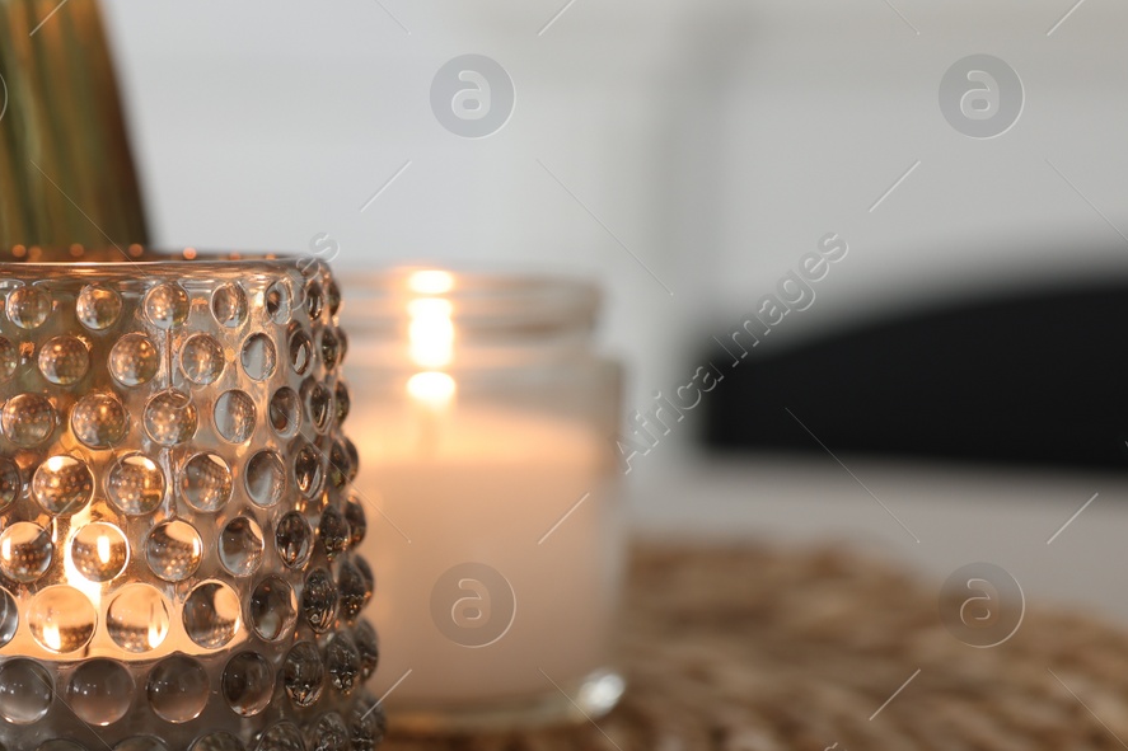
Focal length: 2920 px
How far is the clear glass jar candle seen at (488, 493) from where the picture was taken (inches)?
Around 18.4 in.

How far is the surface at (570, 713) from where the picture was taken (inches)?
Around 18.3 in.

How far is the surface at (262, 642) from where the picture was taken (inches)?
Around 14.4 in.

